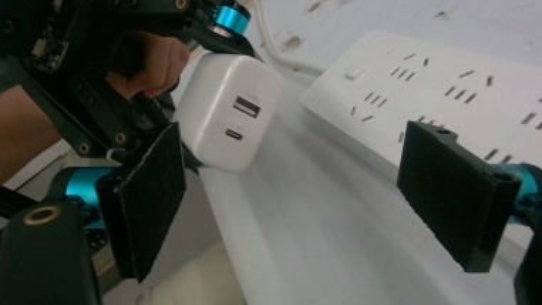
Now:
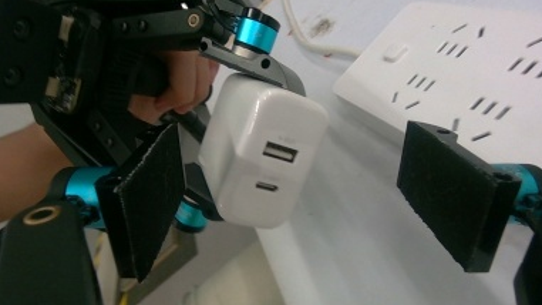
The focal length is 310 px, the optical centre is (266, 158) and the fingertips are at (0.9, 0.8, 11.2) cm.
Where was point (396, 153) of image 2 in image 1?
[352, 161]
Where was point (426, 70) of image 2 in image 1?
[380, 89]
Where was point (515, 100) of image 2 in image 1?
[448, 120]
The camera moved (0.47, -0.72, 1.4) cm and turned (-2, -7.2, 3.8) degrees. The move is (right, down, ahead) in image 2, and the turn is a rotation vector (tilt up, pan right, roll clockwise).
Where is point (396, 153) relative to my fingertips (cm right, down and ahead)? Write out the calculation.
Match in image 1: (352, 161)
Lens distortion: small
Corrected for the turn = (352, 161) rotated by (2, 7.2, -3.8) degrees = (395, 143)
Disparity in y = 143 - 153 = -10 px
Pixels from centre = 143 - 158 = -15 px
Depth = (focal length * move down - pixels from centre * move ahead) / disparity = (310 * (-0.72) - (-15) * 1.4) / (-10) = (-223.2 - (-21)) / (-10) = -202.2 / (-10) = 20.2 cm
Right of the camera = (x - centre x) * depth / focal length = (396 - 266) * 20.2 / 310 = 8.5 cm
Down from the camera = (y - centre y) * depth / focal length = (153 - 158) * 20.2 / 310 = -0.3 cm
From the fingertips = (right, down, depth) - fingertips = (8.5, -0.3, 20.2) - (0.9, 0.8, 11.2) = (7.6, -1.1, 9.0) cm
Between the fingers? no
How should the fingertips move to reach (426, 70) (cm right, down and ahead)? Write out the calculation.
Match in image 1: (380, 89)
Lens distortion: small
Corrected for the turn = (380, 89) rotated by (2, 7.2, -3.8) degrees = (422, 64)
Disparity in y = 64 - 70 = -6 px, too small to triangulate
Depth by eye ≈ 17.8 cm
Right of the camera = (x - centre x) * depth / focal length = (426 - 266) * 17.8 / 310 = 9.2 cm
Down from the camera = (y - centre y) * depth / focal length = (70 - 158) * 17.8 / 310 = -5.1 cm
From the fingertips = (right, down, depth) - fingertips = (9.2, -5.1, 17.8) - (0.9, 0.8, 11.2) = (8.3, -5.9, 6.6) cm
Between the fingers? no
